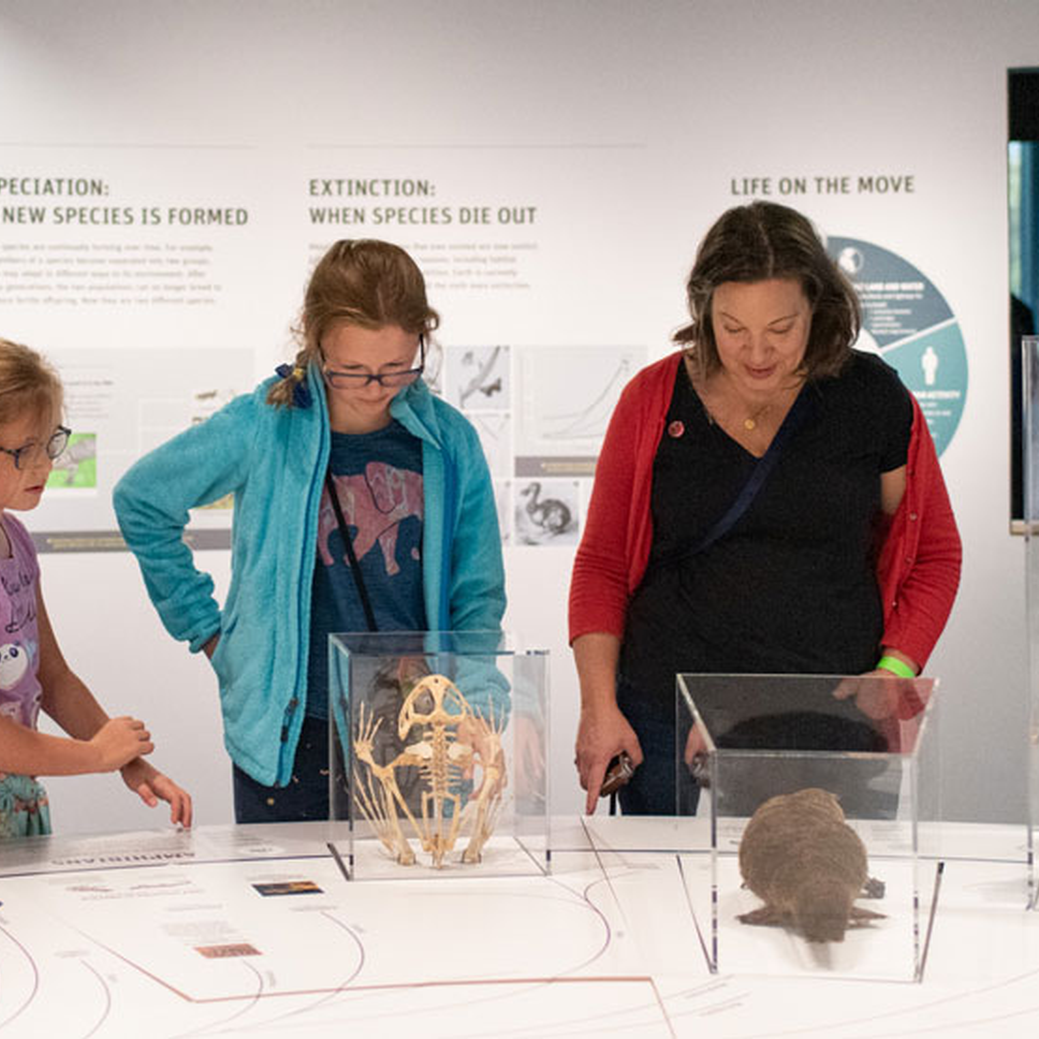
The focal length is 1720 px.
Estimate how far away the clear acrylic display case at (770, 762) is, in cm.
177.1
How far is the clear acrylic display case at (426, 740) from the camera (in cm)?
219.7
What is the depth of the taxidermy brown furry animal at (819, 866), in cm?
176.2
